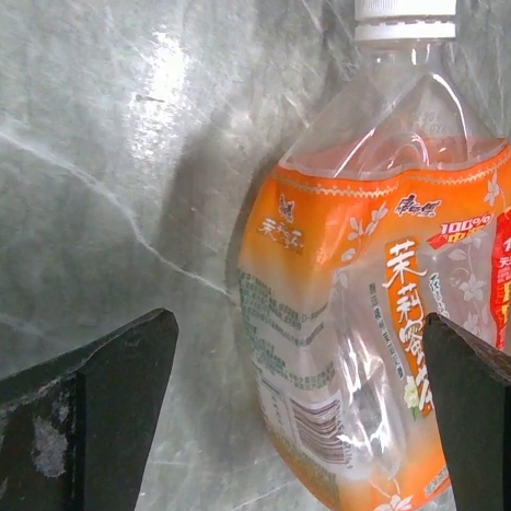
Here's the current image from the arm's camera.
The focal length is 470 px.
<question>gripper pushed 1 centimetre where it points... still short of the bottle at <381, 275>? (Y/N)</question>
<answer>Y.</answer>
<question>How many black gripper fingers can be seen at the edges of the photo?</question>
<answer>Two black gripper fingers can be seen.</answer>
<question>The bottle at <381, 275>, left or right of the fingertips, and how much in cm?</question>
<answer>2.9 centimetres to the right.</answer>
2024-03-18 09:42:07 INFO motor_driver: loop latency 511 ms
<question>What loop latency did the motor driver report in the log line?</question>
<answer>The motor driver reported a loop latency of 511 ms.</answer>
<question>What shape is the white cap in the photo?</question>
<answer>The white cap is a short cylinder.</answer>
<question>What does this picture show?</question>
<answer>A crumpled clear plastic drink bottle with an orange label and a white cap lies on a grey marbled surface, with dark gripper fingers in the foreground.</answer>
